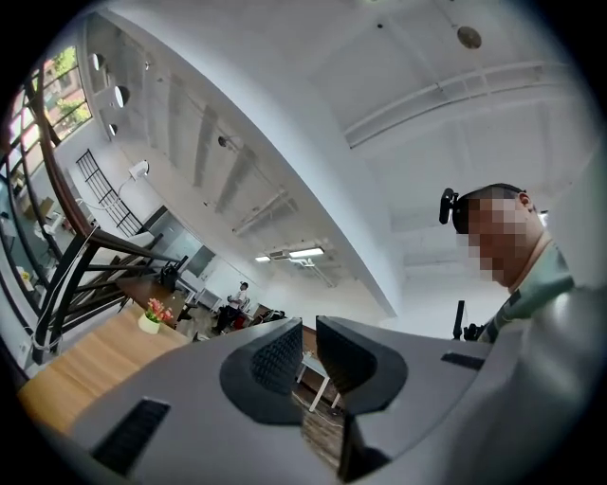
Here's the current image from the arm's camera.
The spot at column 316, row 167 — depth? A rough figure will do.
47 inches
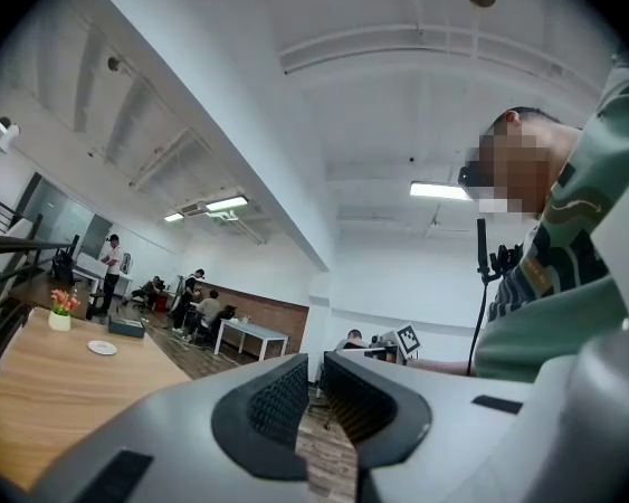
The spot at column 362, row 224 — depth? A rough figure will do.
127 inches
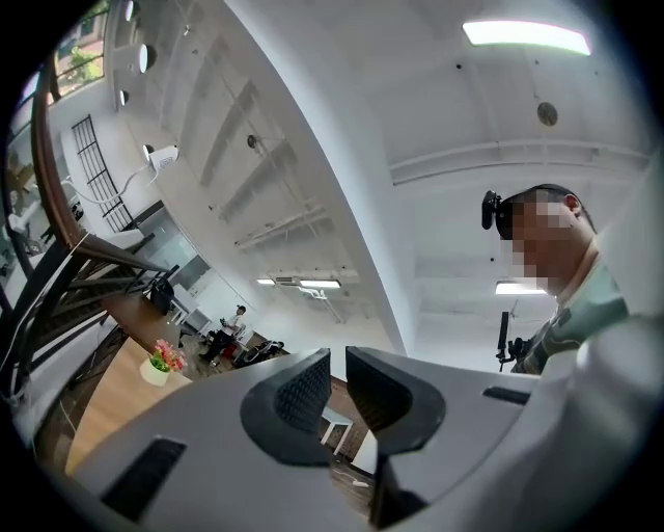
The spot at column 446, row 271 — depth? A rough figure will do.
89 inches
